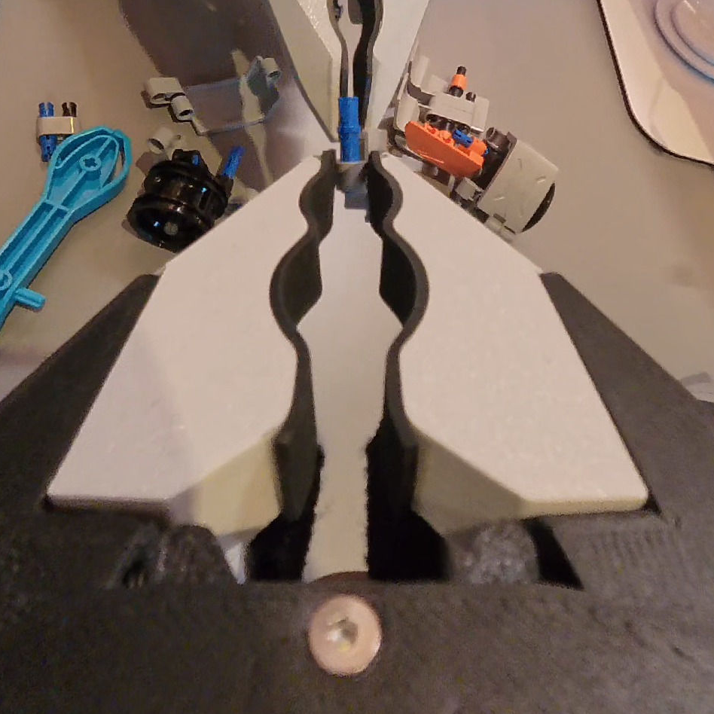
Query: Estimate how far from the lens the blue pin at pixel (347,119) is. Answer in a sentence.
Result: I'd say 0.160 meters.
Query: How far into the scene is the counter at pixel (646,236), counting from the camera? Tell me briefly.
Result: Around 0.313 meters.
Query: what is distance of the point at (59,698) to the camera
Answer in a sentence.
Result: That's 0.053 meters.
Query: I want to know how far the point at (688,135) is from the camera. Tell me briefly.
Result: Depth: 0.349 meters.
Query: How far is the point at (293,449) from me, looking through this camera? Tell me briefly.
Result: Around 0.076 meters.
